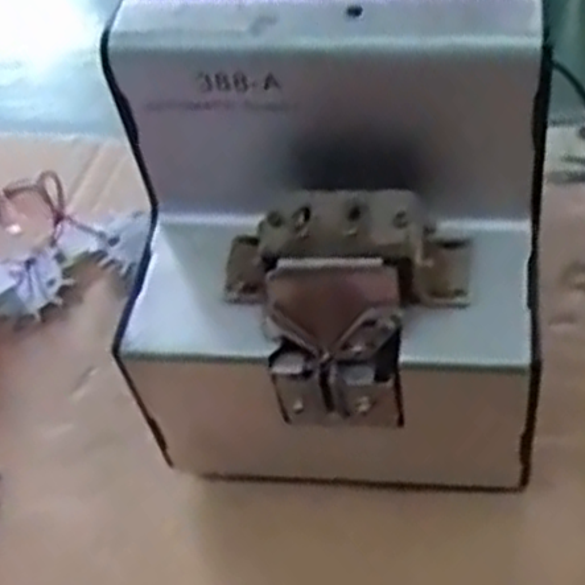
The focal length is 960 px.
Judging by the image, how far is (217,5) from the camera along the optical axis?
0.899 ft

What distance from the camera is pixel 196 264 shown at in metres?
0.308

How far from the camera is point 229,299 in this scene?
0.965 feet

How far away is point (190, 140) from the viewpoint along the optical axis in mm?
292

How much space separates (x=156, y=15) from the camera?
0.280m

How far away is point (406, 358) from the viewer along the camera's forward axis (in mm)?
274

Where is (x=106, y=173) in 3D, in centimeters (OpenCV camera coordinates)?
(-8.7, -5.6, 46.1)

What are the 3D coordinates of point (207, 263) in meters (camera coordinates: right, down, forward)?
(-0.026, -0.009, 0.307)

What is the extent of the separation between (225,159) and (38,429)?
0.141 m

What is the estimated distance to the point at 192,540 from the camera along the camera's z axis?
337mm

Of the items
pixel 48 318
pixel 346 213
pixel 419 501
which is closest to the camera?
pixel 346 213

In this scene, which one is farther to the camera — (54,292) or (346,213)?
(54,292)

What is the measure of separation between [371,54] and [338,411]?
10.7cm

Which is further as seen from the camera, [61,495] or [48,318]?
[48,318]

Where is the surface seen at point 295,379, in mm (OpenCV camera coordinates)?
(1, 26, 285)

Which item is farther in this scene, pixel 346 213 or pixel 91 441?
pixel 91 441

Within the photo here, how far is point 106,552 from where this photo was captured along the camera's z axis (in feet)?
1.120

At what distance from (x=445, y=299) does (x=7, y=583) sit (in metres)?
0.183

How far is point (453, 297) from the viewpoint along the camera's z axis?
0.280 metres

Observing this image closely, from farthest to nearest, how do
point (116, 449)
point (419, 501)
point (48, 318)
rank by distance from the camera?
point (48, 318), point (116, 449), point (419, 501)

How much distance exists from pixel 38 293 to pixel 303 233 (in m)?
0.176

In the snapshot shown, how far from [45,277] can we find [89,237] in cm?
2.5

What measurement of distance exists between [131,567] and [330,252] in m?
0.141
